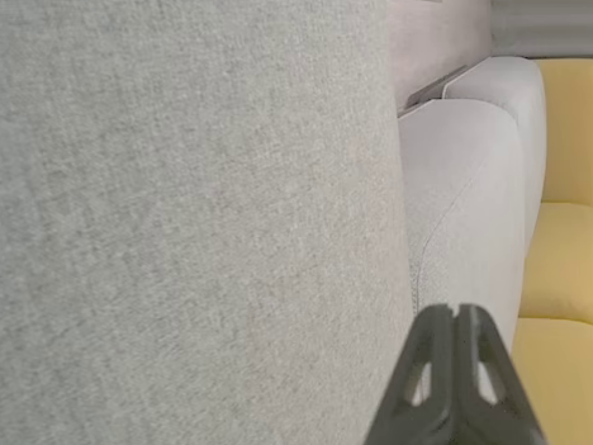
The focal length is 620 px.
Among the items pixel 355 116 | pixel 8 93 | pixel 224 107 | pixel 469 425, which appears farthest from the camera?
pixel 355 116

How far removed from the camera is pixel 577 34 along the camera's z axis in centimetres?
326.4

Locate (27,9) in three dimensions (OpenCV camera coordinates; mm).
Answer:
(-52, -42, 141)

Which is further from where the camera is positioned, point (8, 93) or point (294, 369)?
point (294, 369)

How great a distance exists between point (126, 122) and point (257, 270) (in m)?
0.070

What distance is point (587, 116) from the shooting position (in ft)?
8.443

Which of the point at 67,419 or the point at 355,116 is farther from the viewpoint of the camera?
the point at 355,116

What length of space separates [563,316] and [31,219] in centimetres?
177.5

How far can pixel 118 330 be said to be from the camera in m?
0.161

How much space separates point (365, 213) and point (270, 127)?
4.05 inches

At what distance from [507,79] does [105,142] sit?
2.007 m

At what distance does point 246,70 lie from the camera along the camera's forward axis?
21.1cm

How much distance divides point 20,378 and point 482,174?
94.2cm

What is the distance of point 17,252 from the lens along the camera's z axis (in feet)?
0.454

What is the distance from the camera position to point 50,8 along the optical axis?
146 millimetres

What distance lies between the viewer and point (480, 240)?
850 mm

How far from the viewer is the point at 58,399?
0.146 m

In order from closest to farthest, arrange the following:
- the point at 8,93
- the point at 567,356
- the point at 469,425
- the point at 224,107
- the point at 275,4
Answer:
the point at 469,425
the point at 8,93
the point at 224,107
the point at 275,4
the point at 567,356

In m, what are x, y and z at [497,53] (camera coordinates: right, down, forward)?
(1.130, -0.967, 3.448)

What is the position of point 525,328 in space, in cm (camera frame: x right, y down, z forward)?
(62.3, 29.2, 161.2)

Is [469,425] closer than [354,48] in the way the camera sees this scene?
Yes

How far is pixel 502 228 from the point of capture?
3.469 feet

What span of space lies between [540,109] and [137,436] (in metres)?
2.297
